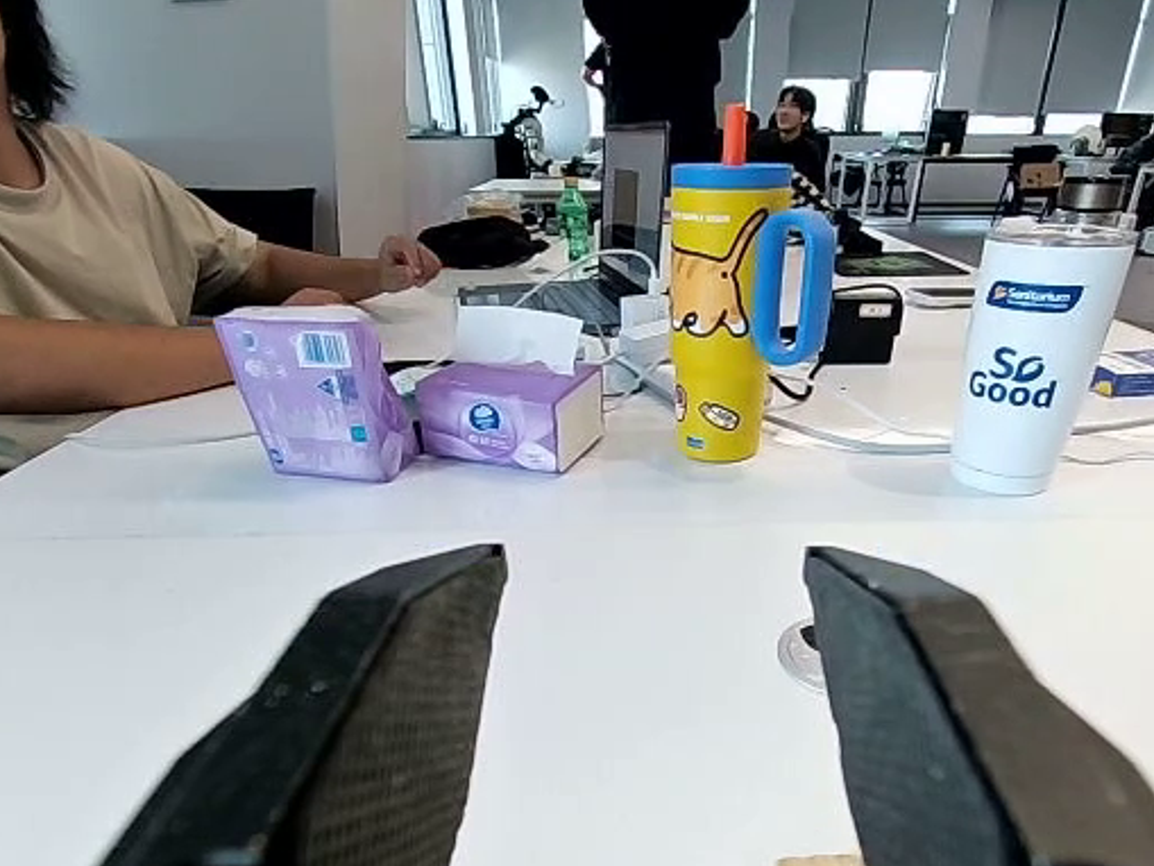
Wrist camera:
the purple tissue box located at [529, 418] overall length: 126 mm
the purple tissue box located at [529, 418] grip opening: 66 mm
